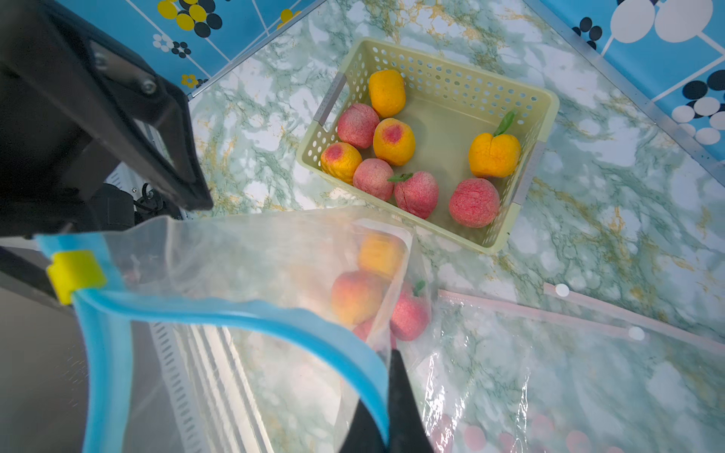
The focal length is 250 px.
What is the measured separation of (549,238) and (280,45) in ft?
1.890

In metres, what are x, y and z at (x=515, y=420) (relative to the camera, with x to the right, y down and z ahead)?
(0.176, 0.236, 0.322)

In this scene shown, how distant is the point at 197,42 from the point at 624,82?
2.432 ft

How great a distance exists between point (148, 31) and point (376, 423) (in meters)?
0.647

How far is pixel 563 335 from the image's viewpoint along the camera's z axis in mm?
333

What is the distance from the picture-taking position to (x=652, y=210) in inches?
13.79

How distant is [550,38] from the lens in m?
0.425

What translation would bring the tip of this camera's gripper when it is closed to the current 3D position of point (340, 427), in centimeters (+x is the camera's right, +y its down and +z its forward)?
(-5.0, 21.4, 25.3)

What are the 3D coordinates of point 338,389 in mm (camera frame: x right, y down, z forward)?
(-54, 221, 358)

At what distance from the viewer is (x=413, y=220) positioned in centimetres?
32.0

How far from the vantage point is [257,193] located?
0.440m

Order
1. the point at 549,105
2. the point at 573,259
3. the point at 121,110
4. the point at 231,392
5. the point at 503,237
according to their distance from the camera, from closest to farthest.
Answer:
the point at 121,110 → the point at 503,237 → the point at 549,105 → the point at 573,259 → the point at 231,392

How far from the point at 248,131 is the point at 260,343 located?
34.5 centimetres

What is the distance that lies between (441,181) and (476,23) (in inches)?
11.33

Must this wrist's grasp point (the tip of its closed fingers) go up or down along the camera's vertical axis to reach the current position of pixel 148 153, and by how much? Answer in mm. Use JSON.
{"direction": "up", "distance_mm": 77}

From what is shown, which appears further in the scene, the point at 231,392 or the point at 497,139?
the point at 231,392

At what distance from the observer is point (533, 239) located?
14.32 inches

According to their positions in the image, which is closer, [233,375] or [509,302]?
[509,302]

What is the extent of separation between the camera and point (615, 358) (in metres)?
0.320

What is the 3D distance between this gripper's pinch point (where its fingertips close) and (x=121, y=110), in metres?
0.136

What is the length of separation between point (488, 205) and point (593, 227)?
0.549ft

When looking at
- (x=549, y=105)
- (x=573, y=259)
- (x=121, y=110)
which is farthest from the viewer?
(x=573, y=259)

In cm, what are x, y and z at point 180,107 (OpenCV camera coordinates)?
(-10.5, -5.7, 13.5)

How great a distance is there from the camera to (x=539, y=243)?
0.361 m

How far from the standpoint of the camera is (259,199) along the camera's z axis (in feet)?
1.435

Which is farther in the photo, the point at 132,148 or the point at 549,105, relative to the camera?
the point at 549,105

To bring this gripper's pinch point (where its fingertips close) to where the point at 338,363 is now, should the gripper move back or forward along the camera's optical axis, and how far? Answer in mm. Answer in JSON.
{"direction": "back", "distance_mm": 23}
